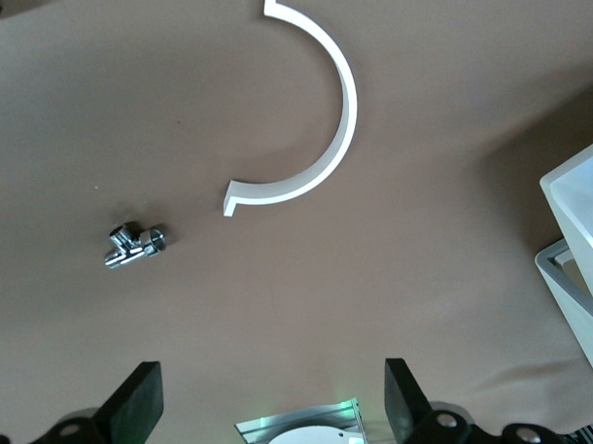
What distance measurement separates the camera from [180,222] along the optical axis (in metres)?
0.37

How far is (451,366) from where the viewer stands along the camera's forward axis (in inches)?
21.66

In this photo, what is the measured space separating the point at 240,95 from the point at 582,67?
294 millimetres

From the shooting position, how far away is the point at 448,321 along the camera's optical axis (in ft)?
1.61

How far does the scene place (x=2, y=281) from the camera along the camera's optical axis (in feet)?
1.26

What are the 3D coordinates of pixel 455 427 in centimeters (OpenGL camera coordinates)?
(4.3, -5.5, -9.9)

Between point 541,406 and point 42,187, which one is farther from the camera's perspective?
point 541,406

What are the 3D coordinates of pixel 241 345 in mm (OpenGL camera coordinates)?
(-69, -156, -475)

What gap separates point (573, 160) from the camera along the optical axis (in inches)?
11.08

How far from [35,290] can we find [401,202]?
39.2 centimetres

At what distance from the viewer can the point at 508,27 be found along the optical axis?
11.70 inches

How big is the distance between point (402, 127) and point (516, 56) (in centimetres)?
10.6

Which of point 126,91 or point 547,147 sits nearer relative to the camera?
point 126,91

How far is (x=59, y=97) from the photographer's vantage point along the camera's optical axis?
11.55 inches

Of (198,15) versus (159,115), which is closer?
(198,15)

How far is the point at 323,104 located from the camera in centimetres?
31.7

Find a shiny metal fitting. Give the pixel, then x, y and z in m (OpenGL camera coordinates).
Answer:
(133, 245), at (-0.155, -0.022, -0.358)

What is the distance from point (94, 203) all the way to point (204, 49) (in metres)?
0.17
